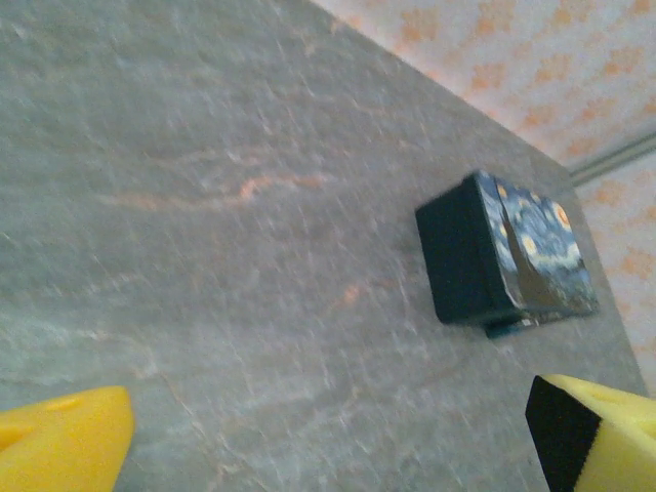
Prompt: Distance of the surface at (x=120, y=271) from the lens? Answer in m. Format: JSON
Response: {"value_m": 0.225}

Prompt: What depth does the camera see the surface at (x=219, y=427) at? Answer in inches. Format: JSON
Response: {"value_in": 8.9}

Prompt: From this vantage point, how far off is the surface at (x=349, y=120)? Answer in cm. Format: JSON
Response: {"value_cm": 40.6}

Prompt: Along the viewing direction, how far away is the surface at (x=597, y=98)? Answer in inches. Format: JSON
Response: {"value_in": 25.0}

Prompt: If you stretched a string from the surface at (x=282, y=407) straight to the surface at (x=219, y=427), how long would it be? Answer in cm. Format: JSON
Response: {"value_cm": 4.2}

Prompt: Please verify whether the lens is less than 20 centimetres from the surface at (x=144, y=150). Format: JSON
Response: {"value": false}

